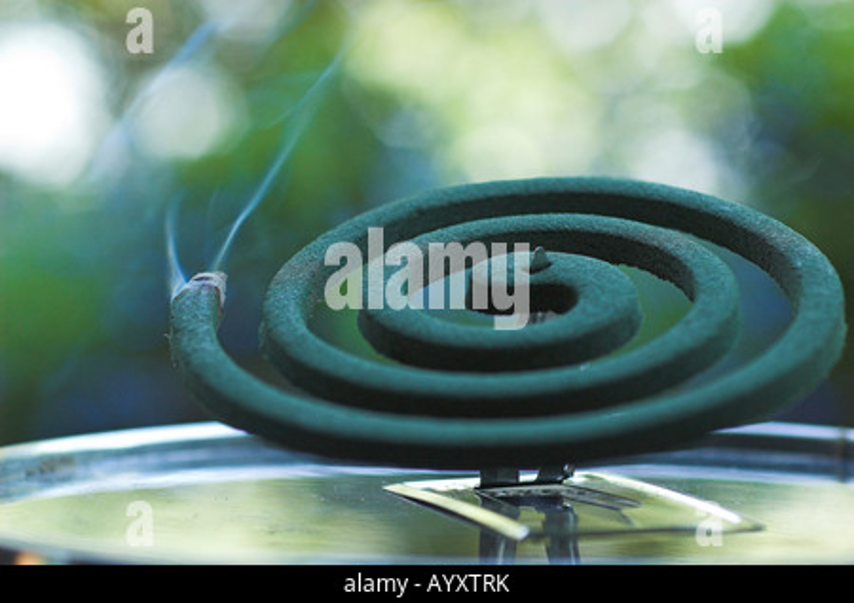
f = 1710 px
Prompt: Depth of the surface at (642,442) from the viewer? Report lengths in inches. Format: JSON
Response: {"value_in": 10.2}

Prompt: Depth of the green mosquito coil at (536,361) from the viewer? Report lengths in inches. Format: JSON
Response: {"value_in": 11.0}

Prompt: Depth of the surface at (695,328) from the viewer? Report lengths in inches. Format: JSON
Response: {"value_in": 10.8}

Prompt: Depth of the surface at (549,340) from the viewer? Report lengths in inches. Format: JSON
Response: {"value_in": 10.9}

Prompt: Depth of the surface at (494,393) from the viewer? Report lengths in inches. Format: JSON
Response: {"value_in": 10.6}

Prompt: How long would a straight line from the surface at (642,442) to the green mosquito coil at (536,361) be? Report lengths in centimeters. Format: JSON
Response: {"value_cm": 2.7}

